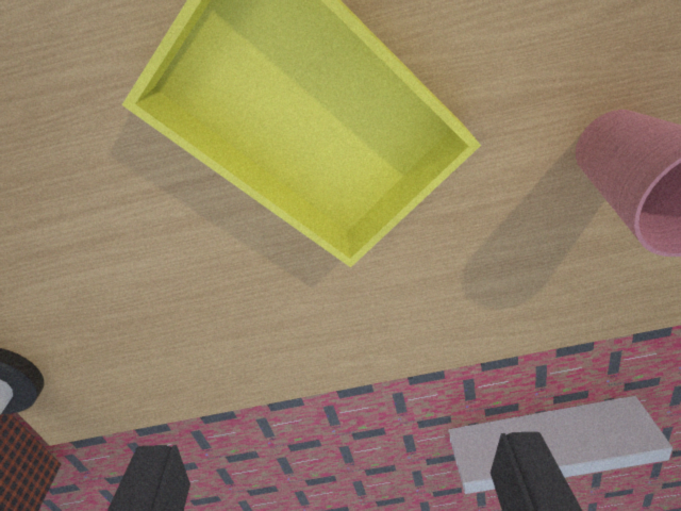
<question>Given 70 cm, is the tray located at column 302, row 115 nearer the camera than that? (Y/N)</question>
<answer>Y</answer>
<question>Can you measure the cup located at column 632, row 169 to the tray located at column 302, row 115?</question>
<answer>about 24.4 cm</answer>
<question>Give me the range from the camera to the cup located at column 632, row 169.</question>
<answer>about 31.7 cm</answer>
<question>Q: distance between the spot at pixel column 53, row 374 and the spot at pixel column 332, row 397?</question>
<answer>about 118.5 cm</answer>
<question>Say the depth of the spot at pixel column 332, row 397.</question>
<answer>about 161.0 cm</answer>
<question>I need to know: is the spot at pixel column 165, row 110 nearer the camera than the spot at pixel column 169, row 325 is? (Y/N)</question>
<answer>Y</answer>
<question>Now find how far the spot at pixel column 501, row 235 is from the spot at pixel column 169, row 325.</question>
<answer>about 35.4 cm</answer>
